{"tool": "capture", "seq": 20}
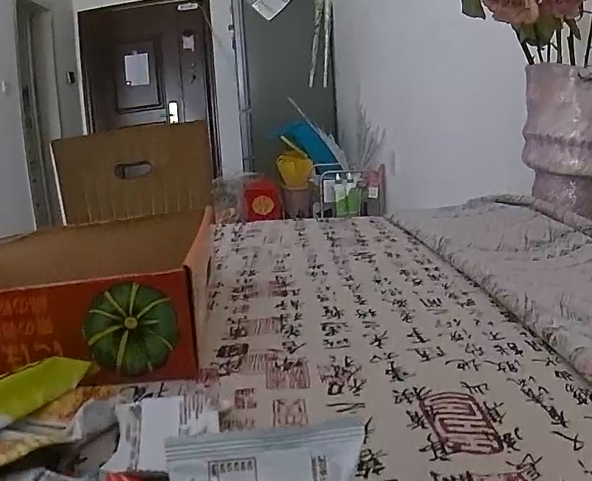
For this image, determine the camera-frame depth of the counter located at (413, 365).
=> 0.33m
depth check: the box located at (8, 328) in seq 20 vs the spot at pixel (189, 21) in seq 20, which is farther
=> the spot at pixel (189, 21) in seq 20
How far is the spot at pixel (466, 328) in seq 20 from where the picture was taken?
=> 0.38m
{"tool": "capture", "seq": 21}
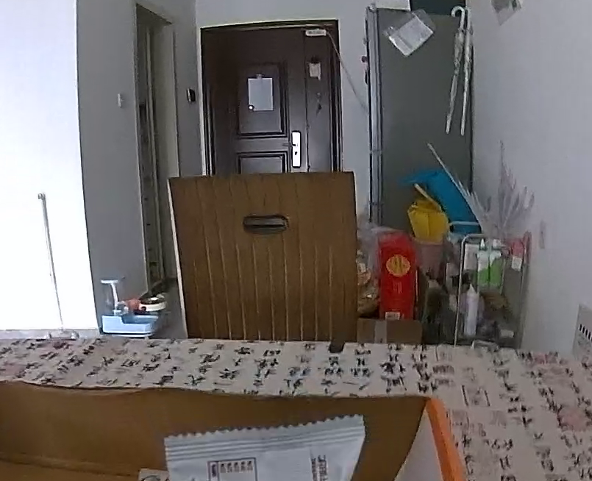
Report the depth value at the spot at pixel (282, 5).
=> 4.47m
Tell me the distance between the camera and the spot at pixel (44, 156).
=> 2.63m
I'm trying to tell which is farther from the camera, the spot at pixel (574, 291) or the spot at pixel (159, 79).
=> the spot at pixel (159, 79)
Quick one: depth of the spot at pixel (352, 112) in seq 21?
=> 4.62m
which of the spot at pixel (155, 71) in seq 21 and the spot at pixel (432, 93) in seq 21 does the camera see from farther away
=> the spot at pixel (155, 71) in seq 21
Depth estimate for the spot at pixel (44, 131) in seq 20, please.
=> 3.87m
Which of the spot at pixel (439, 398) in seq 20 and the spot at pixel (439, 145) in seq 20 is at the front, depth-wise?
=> the spot at pixel (439, 398) in seq 20
